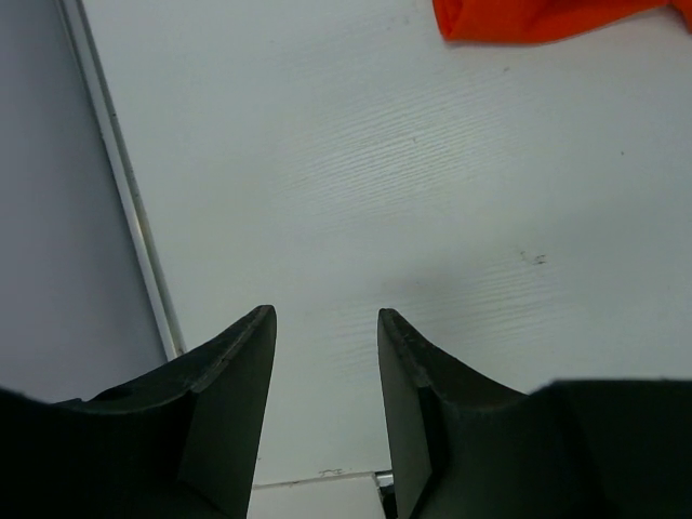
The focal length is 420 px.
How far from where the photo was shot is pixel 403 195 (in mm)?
302

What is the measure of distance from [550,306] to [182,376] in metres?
0.273

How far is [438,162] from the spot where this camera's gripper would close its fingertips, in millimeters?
186

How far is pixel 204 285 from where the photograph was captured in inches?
13.59

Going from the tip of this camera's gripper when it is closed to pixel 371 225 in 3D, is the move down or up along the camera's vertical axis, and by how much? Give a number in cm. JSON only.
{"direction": "up", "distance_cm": 4.7}

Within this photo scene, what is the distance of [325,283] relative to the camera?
1.061ft

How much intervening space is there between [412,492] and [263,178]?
0.271 m

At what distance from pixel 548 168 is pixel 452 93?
82 mm

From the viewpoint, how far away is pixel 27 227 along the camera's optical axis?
0.311 m

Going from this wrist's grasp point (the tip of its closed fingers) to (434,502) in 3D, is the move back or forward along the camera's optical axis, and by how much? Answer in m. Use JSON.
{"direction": "back", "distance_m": 0.075}

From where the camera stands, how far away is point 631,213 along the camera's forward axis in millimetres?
274

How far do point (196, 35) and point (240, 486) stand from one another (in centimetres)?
32.6

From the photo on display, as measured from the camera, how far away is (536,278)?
29.1cm

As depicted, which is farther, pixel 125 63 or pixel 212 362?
pixel 125 63

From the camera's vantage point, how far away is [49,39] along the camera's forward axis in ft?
1.167

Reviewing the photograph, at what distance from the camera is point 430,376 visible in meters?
0.084

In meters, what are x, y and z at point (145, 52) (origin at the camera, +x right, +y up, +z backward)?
(-0.154, 0.168, -0.329)

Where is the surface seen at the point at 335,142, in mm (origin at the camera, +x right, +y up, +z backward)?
(-4, 90, -308)

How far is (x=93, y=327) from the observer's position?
1.129 ft

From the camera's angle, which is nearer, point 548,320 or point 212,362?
point 212,362

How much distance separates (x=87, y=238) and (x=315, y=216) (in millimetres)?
200

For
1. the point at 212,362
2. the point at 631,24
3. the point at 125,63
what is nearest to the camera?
the point at 212,362

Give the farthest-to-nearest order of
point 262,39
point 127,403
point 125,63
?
point 125,63 > point 262,39 > point 127,403

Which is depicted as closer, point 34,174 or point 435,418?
point 435,418

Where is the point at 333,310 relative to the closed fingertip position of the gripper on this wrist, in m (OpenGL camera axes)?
(0.000, -0.017, -0.176)

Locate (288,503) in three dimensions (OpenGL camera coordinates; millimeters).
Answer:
(-45, -200, -354)

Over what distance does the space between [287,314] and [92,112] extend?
245 mm
